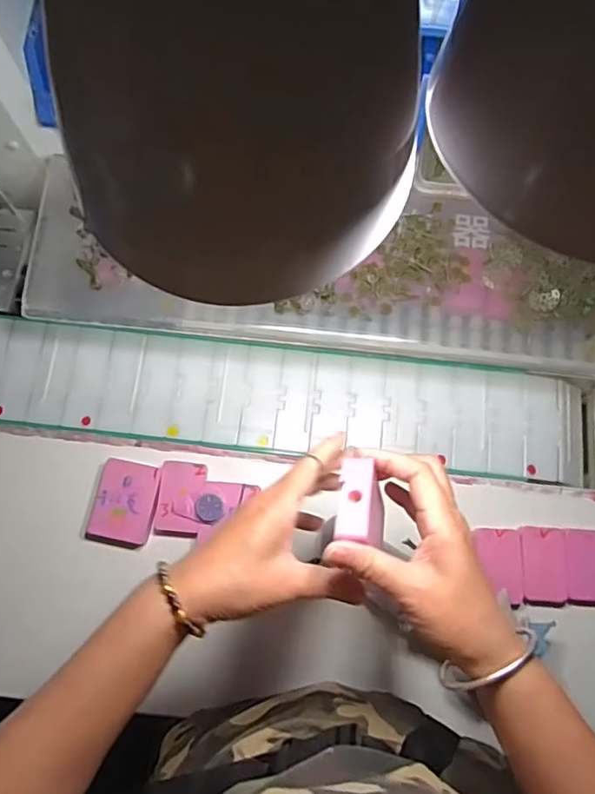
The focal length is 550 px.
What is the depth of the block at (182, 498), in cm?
55.8
